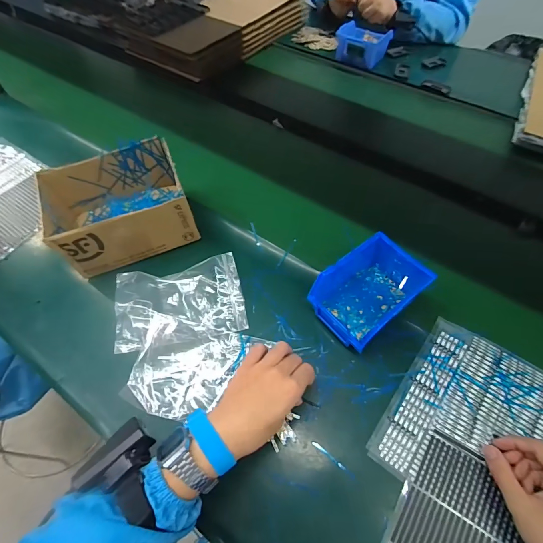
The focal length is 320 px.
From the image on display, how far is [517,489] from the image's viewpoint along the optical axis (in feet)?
1.009

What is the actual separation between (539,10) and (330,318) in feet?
5.102

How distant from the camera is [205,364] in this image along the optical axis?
445 millimetres

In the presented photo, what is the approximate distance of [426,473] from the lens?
34.8cm

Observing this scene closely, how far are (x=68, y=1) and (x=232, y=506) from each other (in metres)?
1.551

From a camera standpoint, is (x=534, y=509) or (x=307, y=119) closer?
(x=534, y=509)

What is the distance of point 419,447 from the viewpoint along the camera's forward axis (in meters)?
0.362

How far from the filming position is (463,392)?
390 millimetres

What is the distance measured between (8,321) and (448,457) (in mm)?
631

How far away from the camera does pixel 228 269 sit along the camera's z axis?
1.650 feet

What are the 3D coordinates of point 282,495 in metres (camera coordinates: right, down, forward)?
(0.013, 0.260, 0.356)

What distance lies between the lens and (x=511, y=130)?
68.0 cm

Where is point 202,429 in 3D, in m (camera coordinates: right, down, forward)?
(-0.068, 0.156, 0.312)

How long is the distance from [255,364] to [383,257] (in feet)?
0.843

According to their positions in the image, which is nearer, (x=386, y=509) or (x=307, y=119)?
(x=386, y=509)

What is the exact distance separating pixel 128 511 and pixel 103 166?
1.608 feet

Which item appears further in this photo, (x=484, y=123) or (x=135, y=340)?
(x=484, y=123)

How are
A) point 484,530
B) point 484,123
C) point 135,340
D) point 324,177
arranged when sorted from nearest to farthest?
point 484,530
point 135,340
point 484,123
point 324,177

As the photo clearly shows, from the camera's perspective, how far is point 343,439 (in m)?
0.378

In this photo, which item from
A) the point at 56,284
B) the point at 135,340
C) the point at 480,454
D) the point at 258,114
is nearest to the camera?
the point at 480,454

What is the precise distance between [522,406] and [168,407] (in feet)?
1.486

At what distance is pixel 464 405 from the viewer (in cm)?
38.2

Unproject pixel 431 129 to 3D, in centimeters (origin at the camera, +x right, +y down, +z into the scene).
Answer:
(42.3, -37.1, 83.4)
